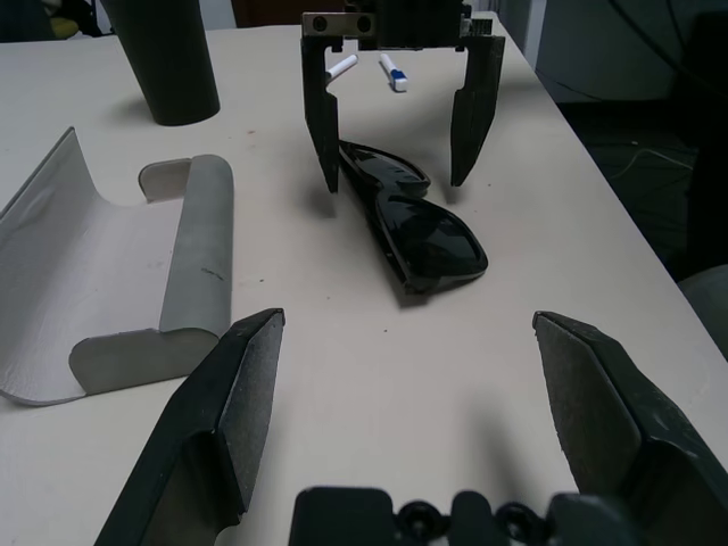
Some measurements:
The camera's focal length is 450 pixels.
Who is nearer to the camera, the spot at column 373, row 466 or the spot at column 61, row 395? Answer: spot at column 373, row 466
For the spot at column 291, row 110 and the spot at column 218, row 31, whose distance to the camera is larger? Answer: spot at column 218, row 31
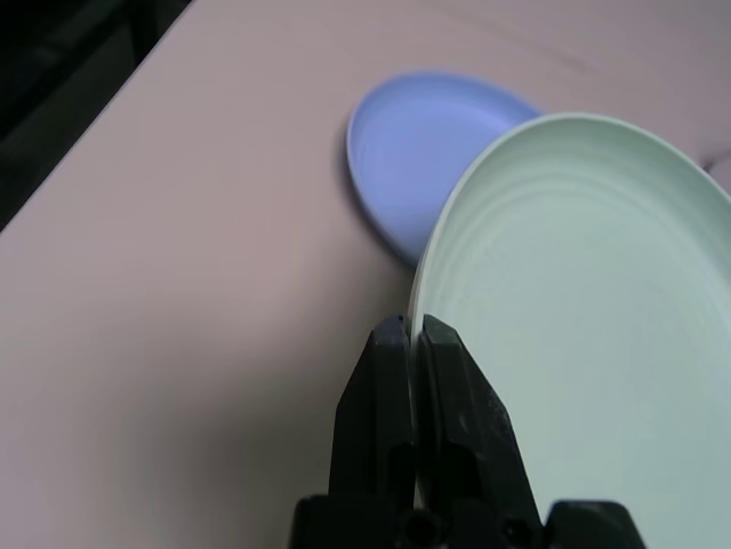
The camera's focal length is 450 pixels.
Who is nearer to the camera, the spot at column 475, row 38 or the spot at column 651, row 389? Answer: spot at column 651, row 389
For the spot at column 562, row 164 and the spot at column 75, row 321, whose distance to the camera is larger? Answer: spot at column 75, row 321
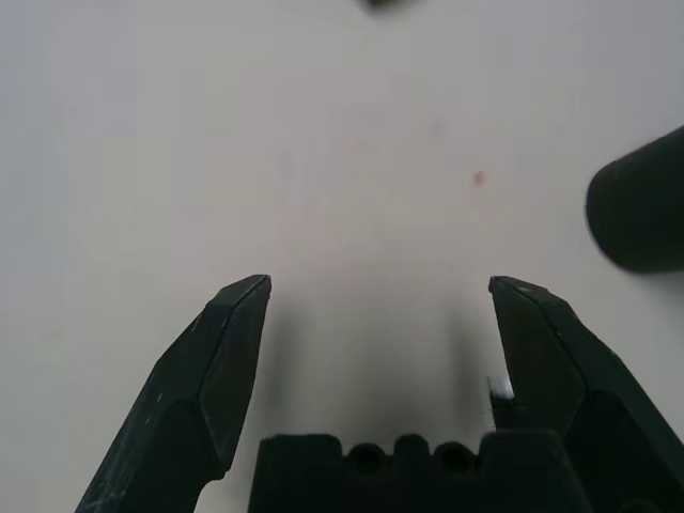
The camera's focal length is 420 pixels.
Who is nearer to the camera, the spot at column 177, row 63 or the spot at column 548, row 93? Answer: spot at column 177, row 63
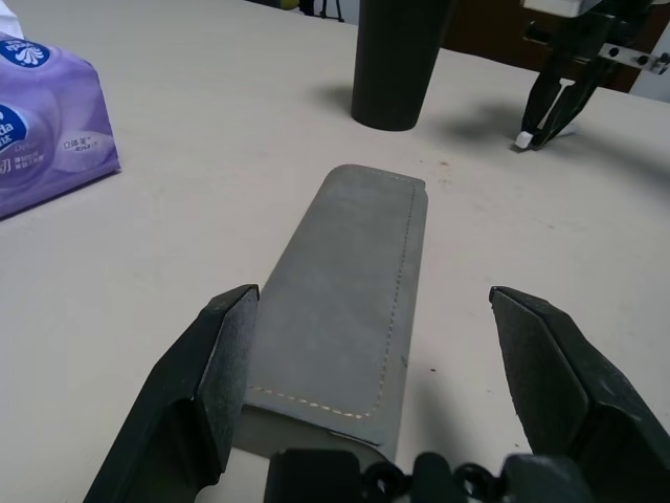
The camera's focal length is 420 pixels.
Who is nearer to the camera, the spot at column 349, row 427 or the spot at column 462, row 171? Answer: spot at column 349, row 427
